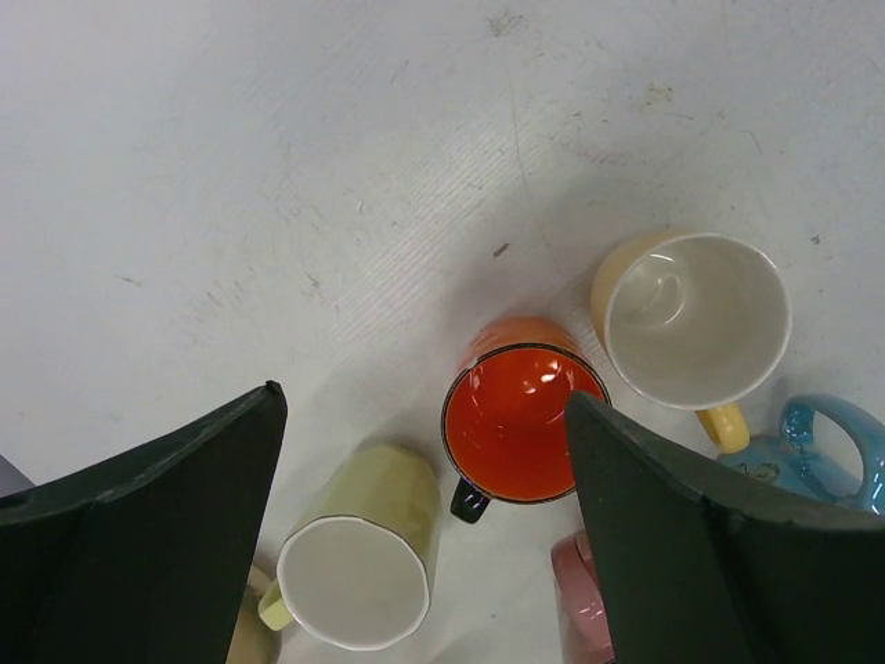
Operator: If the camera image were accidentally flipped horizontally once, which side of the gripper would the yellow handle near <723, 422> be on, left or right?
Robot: left
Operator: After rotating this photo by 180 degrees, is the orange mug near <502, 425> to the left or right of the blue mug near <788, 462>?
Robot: right
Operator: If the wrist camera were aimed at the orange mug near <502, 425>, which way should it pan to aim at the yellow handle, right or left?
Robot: right
